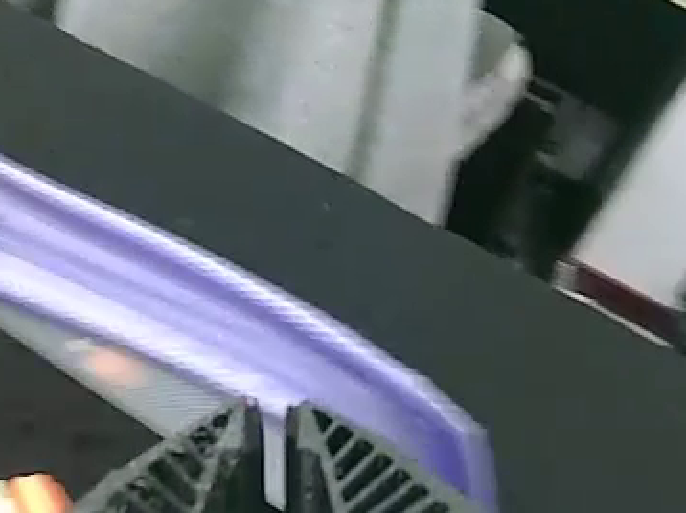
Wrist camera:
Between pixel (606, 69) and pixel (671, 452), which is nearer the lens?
pixel (671, 452)
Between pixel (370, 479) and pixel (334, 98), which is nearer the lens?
pixel (370, 479)
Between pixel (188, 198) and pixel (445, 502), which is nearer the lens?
pixel (445, 502)
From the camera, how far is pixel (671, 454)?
0.415 m
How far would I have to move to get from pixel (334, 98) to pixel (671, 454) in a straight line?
0.476 m
